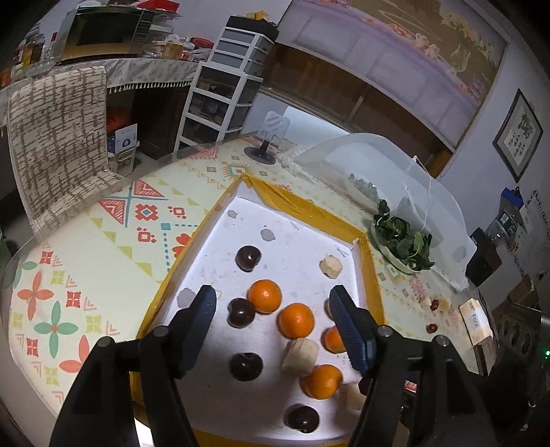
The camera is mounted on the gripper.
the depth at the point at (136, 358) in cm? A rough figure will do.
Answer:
6 cm.
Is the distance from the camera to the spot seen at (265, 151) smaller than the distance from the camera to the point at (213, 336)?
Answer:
No.
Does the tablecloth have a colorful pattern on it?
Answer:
Yes, it does
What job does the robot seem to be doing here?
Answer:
It seems to be picking up or sorting the items in the shallow bin on the table.
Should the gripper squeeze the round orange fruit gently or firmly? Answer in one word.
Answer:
Gently
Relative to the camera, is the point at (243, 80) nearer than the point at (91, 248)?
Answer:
No.
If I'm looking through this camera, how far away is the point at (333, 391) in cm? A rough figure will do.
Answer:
14 cm.
